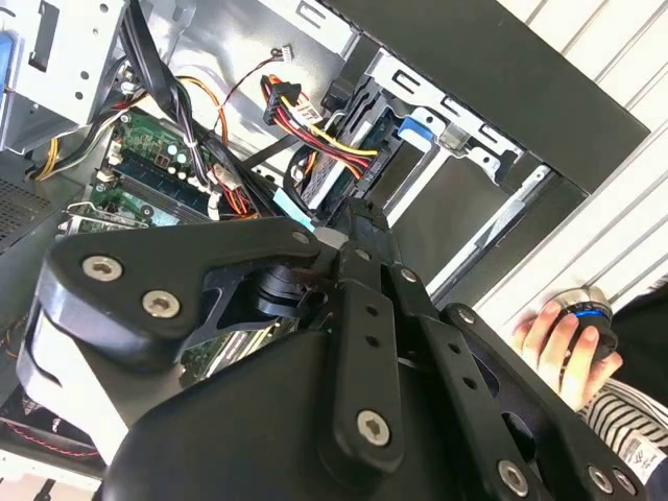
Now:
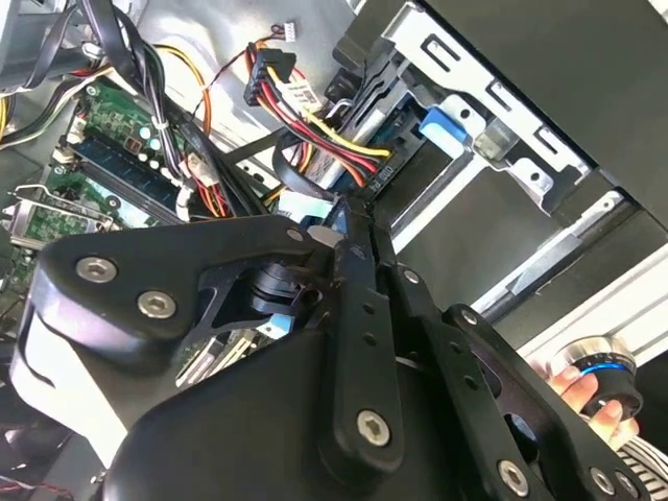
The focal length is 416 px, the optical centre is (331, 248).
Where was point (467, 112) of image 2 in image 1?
[430, 118]
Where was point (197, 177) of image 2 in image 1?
[223, 183]
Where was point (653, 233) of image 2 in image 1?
[574, 193]
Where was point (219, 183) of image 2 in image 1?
[241, 186]
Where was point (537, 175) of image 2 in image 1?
[487, 159]
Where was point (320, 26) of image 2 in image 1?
[312, 47]
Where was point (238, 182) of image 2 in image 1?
[257, 184]
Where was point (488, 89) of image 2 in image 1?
[442, 102]
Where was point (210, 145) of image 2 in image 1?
[231, 155]
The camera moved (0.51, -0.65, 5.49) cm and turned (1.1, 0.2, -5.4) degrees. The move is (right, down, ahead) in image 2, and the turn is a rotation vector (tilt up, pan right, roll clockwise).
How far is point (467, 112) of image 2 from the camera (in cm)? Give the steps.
In image 1: (430, 118)
Lens distortion: small
Corrected for the turn = (430, 118) rotated by (-1.1, -0.2, 5.4) degrees = (439, 137)
Disparity in x = 439 − 467 = -28 px
Pixels from centre = 439 − 331 = 108 px
Depth = (focal length × move right − pixels from centre × move ahead) / disparity = (416 × 0.51 − 108 × 5.49) / (-28) = (212.16 − 592.92) / (-28) = -380.76 / (-28) = 13.6 cm
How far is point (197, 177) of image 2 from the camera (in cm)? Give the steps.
In image 1: (223, 183)
Lens distortion: small
Corrected for the turn = (223, 183) rotated by (-1.1, -0.2, 5.4) degrees = (228, 181)
Disparity in x = 228 − 197 = 31 px
Pixels from centre = 228 − 331 = -103 px
Depth = (focal length × move right − pixels from centre × move ahead) / disparity = (416 × 0.51 − (-103) × 5.49) / 31 = (212.16 − (-565.47)) / 31 = 777.63 / 31 = 25.1 cm
